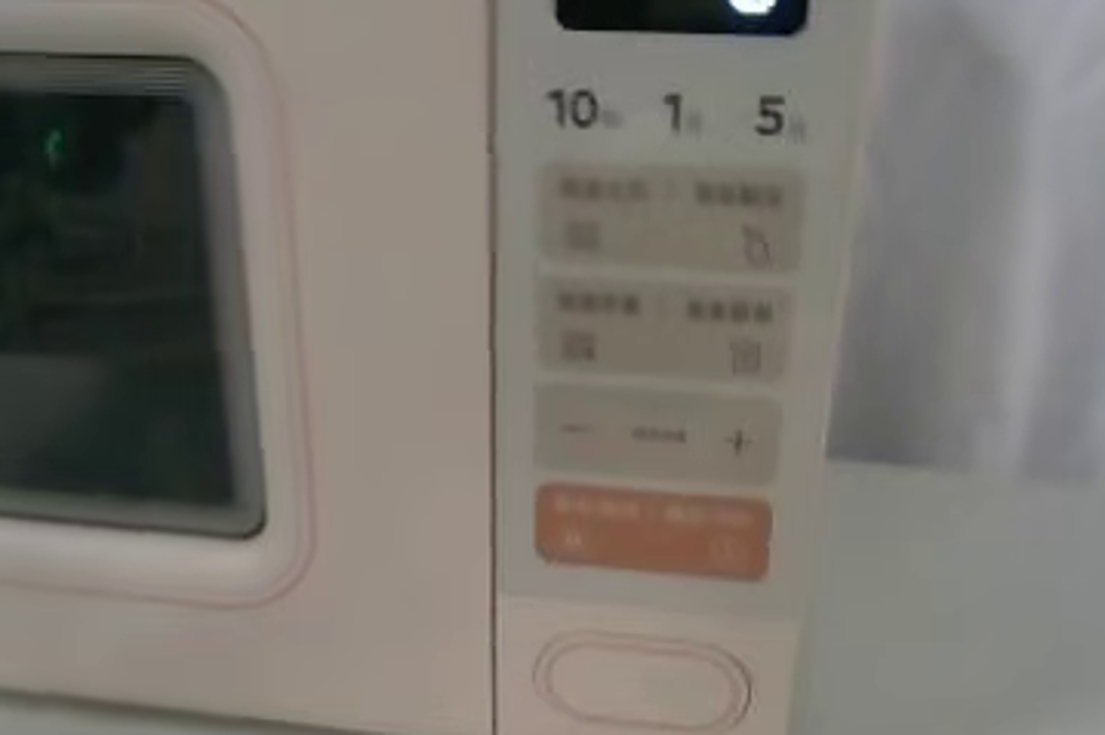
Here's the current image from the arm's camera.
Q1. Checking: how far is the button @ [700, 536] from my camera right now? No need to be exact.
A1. about 30 cm

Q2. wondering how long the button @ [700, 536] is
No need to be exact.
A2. about 6 cm

